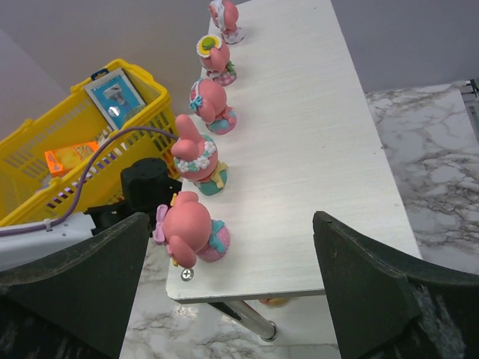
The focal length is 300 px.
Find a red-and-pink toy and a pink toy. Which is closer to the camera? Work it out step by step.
Red-and-pink toy: pixel (223, 11), depth ≈ 40.4 cm
Pink toy: pixel (187, 229), depth ≈ 21.2 cm
Comparison: 21.2 < 40.4
Closer: pink toy
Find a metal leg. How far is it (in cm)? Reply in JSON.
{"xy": [240, 312], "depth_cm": 34.0}
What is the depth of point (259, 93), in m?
0.359
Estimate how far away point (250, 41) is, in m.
0.435
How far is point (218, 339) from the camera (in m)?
0.544
